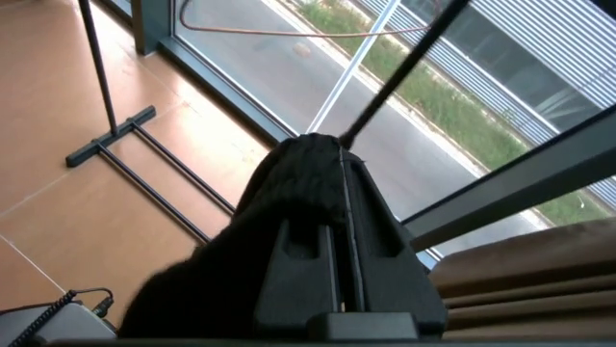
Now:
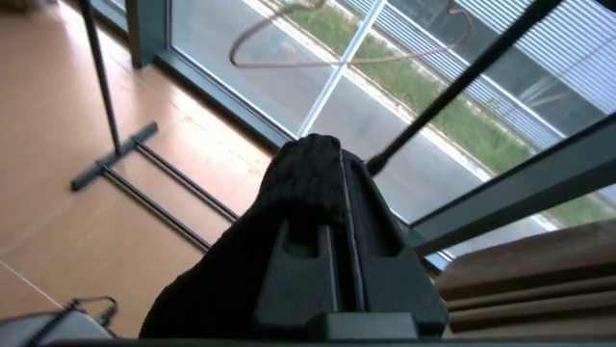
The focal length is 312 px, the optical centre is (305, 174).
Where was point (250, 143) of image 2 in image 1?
[246, 132]
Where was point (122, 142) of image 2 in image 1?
[118, 123]
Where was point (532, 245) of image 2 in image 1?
[519, 245]
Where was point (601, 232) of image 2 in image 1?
[584, 233]
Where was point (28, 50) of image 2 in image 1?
[35, 31]
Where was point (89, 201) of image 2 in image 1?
[82, 178]
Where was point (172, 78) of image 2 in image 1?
[175, 66]
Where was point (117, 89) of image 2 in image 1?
[119, 72]
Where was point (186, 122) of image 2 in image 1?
[184, 109]
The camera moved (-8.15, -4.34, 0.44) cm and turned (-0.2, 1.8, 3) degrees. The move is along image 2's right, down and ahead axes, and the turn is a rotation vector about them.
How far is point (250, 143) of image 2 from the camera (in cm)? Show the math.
In image 1: (246, 132)
Lens distortion: small
With the camera's turn undone = (246, 132) rotated by (0.2, -1.8, -3) degrees = (234, 134)
Parallax in x = 234 - 250 = -16 px
Pixels from centre = 234 - 305 = -71 px
Depth = (focal length * move right - pixels from centre * move ahead) / parallax = (312 * (-8.15) - (-71) * 0.44) / (-16) = (-2542.8 - (-31.24)) / (-16) = -2511.56 / (-16) = 157.0 cm
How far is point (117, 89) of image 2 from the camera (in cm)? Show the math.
In image 1: (119, 72)
Lens distortion: small
With the camera's turn undone = (119, 72) rotated by (0.2, -1.8, -3) degrees = (100, 79)
Parallax in x = 100 - 117 = -17 px
Pixels from centre = 100 - 305 = -205 px
Depth = (focal length * move right - pixels from centre * move ahead) / parallax = (312 * (-8.15) - (-205) * 0.44) / (-17) = (-2542.8 - (-90.2)) / (-17) = -2452.6 / (-17) = 144.3 cm
